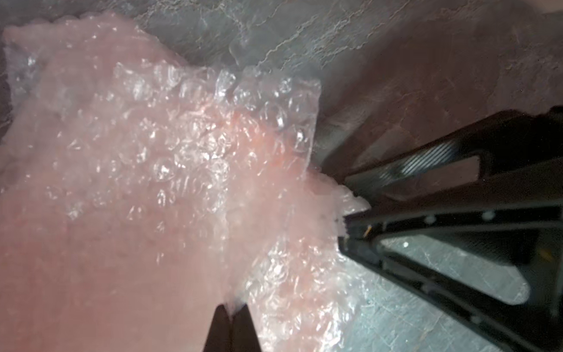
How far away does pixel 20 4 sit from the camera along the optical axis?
125 mm

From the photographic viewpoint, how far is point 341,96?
0.585 feet

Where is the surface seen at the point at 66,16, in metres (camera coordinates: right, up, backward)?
(-0.115, 0.080, -0.132)

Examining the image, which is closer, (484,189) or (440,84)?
(484,189)

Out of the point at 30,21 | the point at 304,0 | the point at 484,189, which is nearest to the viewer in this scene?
the point at 484,189

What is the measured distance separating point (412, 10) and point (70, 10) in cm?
20.6

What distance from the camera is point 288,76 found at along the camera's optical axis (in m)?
0.168

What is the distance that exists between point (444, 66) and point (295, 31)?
100 millimetres

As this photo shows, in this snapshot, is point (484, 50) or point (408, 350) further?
point (484, 50)

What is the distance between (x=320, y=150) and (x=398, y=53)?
8.0 centimetres

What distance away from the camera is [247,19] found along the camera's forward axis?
0.534 ft

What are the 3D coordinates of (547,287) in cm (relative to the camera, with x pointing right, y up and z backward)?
(7.8, -3.1, -10.5)

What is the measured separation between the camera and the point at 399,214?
0.112 metres

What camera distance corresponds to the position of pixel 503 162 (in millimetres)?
144

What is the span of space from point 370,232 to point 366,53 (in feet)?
0.371

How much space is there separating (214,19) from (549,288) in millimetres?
172

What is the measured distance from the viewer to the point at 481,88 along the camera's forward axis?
0.209m

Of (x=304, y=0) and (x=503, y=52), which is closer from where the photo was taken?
(x=304, y=0)

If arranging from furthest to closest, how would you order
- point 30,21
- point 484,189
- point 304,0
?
point 304,0
point 30,21
point 484,189

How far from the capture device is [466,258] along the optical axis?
0.649 feet

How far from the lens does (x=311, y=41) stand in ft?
0.572

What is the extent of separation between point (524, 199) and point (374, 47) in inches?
4.87

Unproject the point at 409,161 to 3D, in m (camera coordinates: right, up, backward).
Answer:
(0.059, 0.007, -0.149)
